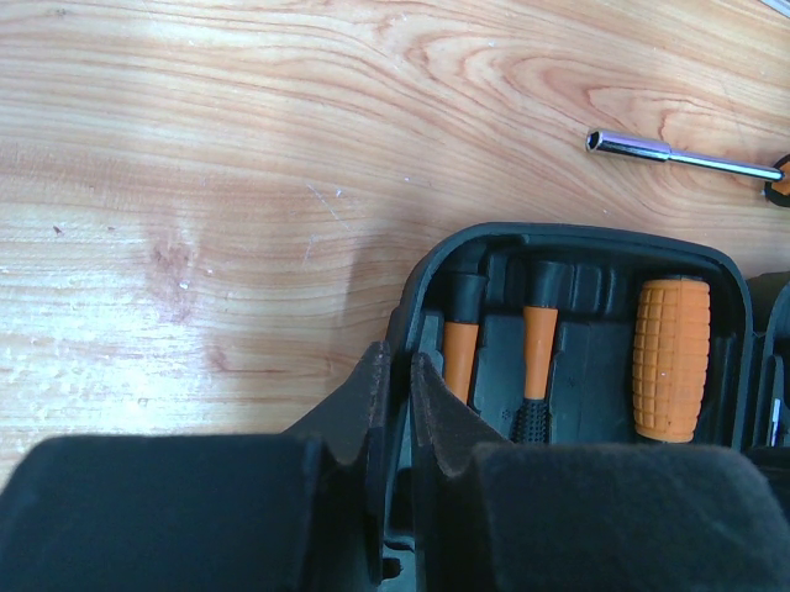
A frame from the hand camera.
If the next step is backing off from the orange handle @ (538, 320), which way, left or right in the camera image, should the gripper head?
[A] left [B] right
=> [A] left
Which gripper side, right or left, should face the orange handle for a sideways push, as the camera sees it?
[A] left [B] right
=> [B] right
